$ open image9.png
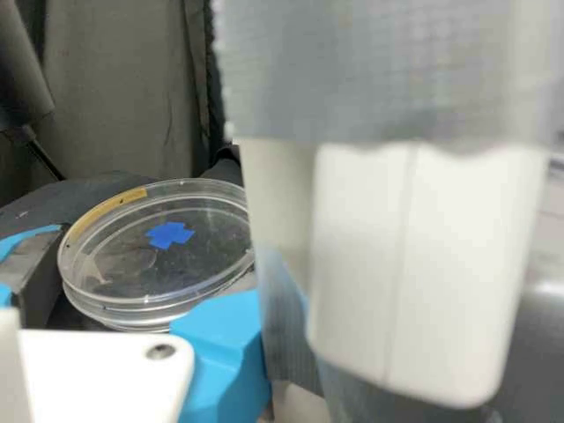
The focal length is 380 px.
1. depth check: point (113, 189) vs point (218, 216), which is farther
point (113, 189)
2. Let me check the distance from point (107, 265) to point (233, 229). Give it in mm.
64mm
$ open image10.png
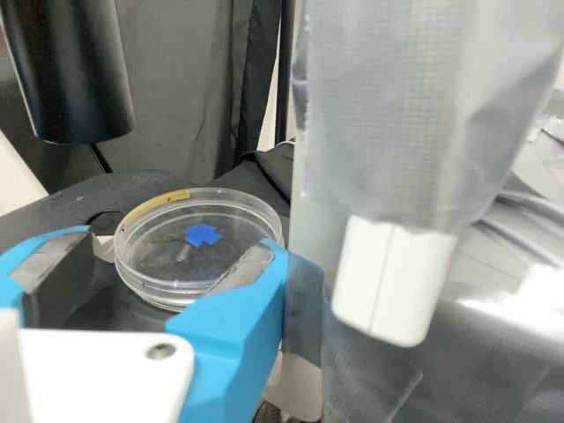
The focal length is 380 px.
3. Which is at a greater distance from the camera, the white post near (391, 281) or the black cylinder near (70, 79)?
the black cylinder
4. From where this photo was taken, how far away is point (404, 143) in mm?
70mm
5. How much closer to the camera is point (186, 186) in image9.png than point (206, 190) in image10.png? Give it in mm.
45mm
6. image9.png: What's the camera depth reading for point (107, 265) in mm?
192mm
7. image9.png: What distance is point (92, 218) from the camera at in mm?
201mm
